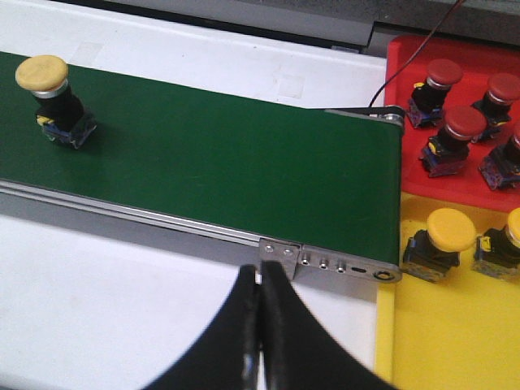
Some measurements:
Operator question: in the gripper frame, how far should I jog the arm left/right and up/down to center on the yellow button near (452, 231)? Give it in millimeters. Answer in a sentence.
To line the gripper up with the yellow button near (452, 231) in its own frame, it should move 148 millimeters right and 74 millimeters down.
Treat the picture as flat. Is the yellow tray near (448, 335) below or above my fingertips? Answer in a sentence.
The yellow tray near (448, 335) appears below the fingertips in the picture.
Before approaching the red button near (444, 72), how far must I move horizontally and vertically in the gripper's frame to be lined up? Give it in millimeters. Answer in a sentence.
To center the red button near (444, 72) on the tool axis, the gripper moves 191 millimeters right and 33 millimeters up.
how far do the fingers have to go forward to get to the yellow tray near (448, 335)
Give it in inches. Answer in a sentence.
The along-axis distance from the fingertips to the yellow tray near (448, 335) works out to 7.2 inches.
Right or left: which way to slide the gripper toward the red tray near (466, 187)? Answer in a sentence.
To line up with the red tray near (466, 187), the gripper must shift right.
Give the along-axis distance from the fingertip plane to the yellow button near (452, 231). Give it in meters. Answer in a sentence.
Moving straight along its axis, the tool tip reaches the level of the yellow button near (452, 231) after 0.186 meters.
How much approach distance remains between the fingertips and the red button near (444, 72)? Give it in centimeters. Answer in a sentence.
The approach-axis offset between the TCP and the red button near (444, 72) is 34.1 centimeters.
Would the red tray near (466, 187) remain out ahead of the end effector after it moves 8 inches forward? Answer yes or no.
yes
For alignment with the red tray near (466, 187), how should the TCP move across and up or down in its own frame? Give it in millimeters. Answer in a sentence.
The in-plane displacement from the gripper axis to the red tray near (466, 187) amounts to 219 millimeters right and 82 millimeters down.
